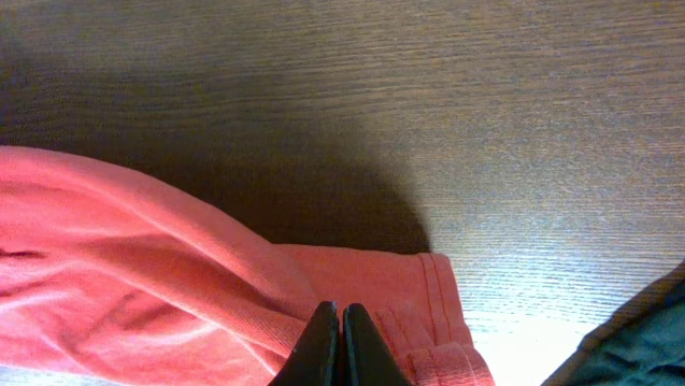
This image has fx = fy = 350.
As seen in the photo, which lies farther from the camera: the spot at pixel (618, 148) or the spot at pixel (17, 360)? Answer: spot at pixel (17, 360)
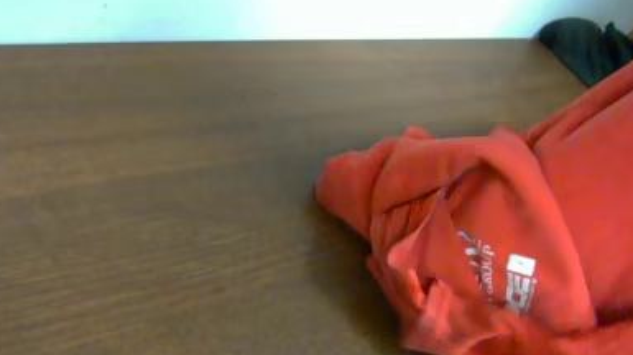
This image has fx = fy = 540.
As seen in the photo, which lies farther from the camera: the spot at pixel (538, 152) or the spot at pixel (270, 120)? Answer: spot at pixel (270, 120)
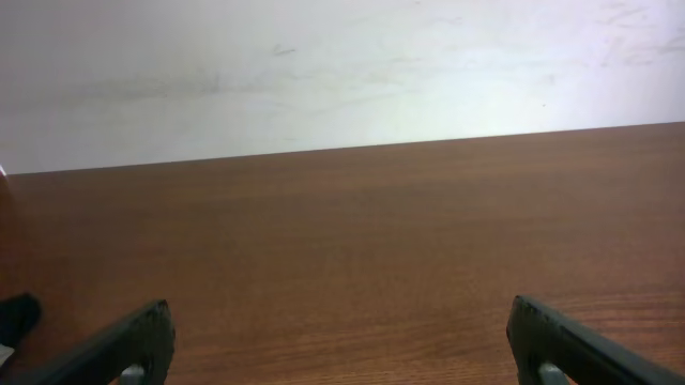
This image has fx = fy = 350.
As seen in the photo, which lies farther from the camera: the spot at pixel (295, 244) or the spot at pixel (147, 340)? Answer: spot at pixel (295, 244)
